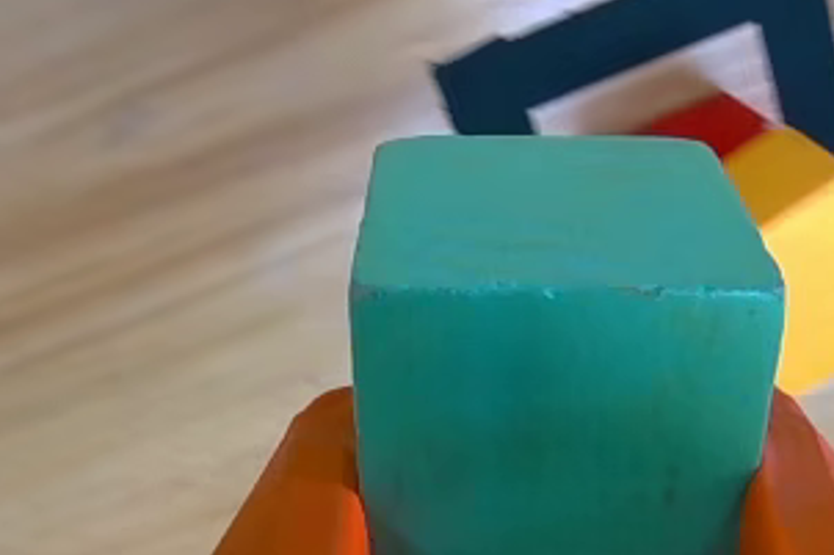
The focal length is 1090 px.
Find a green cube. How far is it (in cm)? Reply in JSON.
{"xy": [559, 365], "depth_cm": 10.2}
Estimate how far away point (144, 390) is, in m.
0.307
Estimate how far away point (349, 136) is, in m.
0.282
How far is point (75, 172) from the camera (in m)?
0.279
